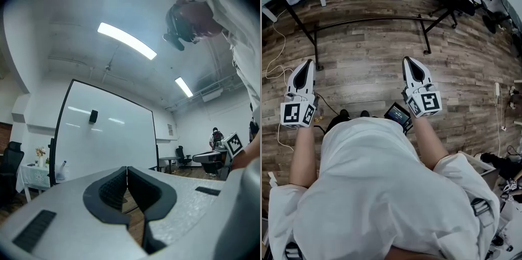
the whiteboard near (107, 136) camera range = 0.65 m
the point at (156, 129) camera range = 3.04 m
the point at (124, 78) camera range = 2.19 m
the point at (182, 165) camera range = 3.45 m
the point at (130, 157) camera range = 0.75 m
